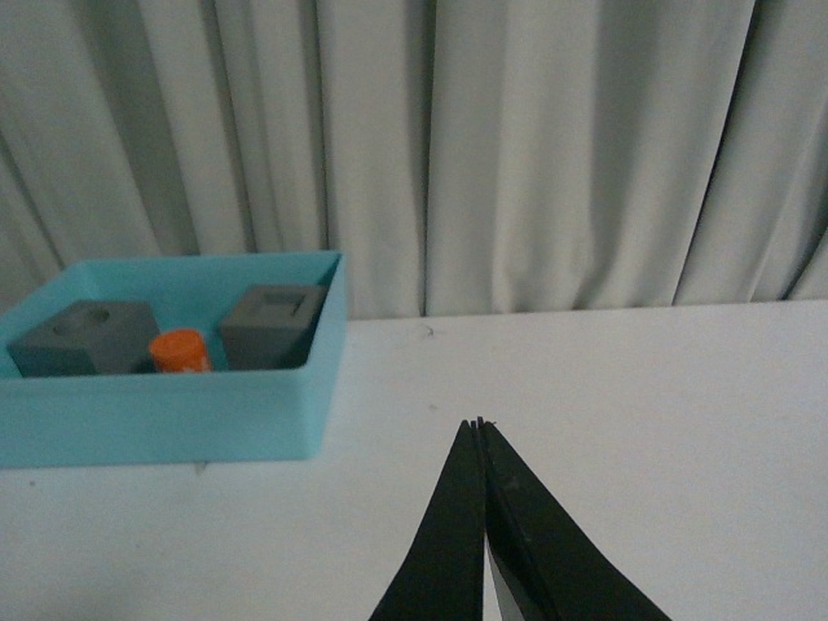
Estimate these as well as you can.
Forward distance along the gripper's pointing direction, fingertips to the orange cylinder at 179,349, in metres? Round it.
roughly 0.31 m

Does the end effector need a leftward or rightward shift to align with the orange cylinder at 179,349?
left

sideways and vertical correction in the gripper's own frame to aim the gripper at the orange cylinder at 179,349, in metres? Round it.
left: 0.22 m / down: 0.19 m

